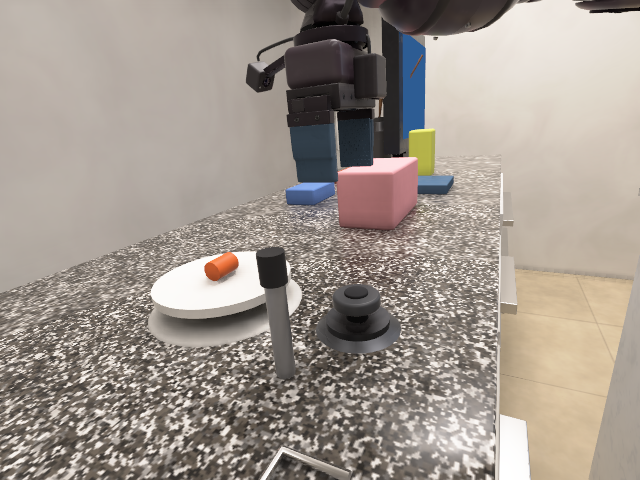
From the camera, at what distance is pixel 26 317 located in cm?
50.9

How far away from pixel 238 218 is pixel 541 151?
86.18 inches

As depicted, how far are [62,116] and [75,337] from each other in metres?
0.72

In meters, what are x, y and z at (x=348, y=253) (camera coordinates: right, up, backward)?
(0.053, -0.025, -0.652)

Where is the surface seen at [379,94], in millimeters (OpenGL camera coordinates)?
(54, 131, -314)

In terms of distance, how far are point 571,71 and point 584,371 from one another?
1717mm

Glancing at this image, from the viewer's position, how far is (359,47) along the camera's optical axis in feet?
1.03

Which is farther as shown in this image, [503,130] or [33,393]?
[503,130]

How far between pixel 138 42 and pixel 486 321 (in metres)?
1.21

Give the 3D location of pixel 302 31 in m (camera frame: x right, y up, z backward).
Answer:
(-0.016, 0.187, -0.313)

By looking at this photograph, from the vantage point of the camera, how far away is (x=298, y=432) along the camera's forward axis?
28.1 centimetres

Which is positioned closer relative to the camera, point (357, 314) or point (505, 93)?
point (357, 314)

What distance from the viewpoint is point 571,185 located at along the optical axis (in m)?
2.27

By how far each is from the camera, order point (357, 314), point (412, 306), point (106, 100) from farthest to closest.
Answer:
point (106, 100) > point (412, 306) > point (357, 314)

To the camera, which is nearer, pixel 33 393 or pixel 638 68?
pixel 33 393

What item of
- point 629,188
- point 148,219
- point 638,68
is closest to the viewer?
point 148,219

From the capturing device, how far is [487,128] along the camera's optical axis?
237.3 cm

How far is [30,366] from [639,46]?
2869 millimetres

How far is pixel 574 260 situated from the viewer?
94.30 inches

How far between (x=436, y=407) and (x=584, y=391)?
159.4cm

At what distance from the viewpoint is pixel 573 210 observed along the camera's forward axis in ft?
7.56

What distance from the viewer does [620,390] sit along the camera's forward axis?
0.86 m

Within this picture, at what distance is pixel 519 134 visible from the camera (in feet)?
7.56
